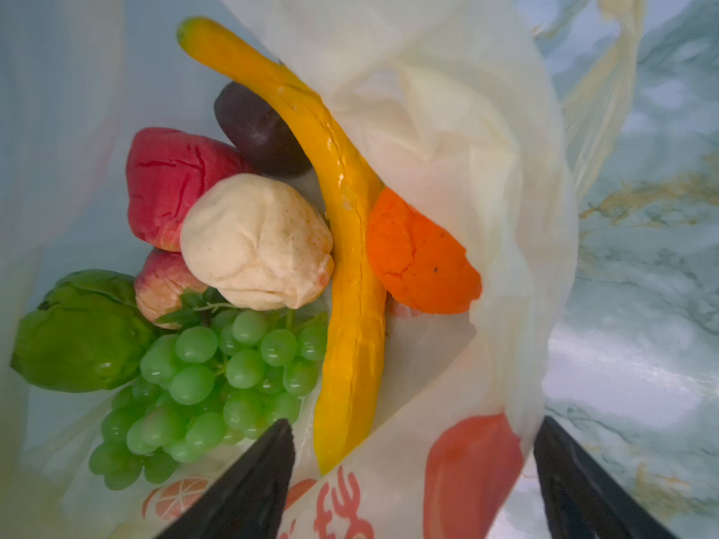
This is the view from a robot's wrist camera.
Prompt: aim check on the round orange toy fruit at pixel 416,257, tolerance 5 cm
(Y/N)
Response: Y

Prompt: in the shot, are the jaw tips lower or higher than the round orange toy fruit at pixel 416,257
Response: lower

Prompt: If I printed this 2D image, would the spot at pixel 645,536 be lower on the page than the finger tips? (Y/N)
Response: Y

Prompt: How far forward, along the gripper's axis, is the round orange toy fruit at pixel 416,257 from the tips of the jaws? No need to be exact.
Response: 2 in

